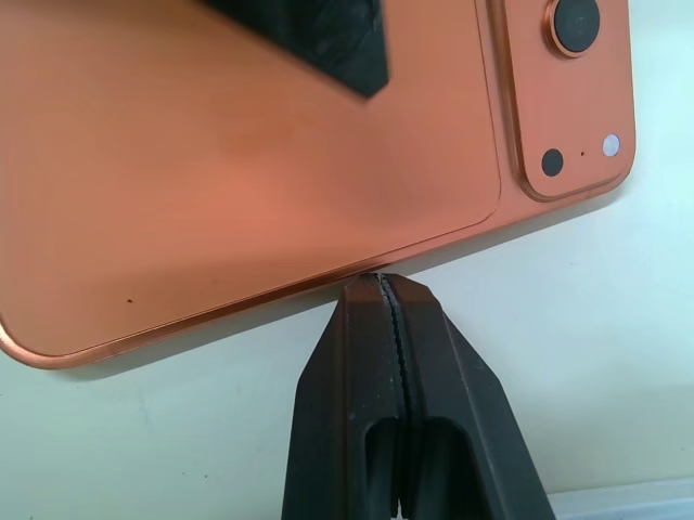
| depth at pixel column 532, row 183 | 4in |
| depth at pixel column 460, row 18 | 4in |
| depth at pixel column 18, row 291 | 3in |
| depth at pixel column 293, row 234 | 3in |
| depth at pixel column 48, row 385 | 4in |
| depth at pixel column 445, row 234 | 4in |
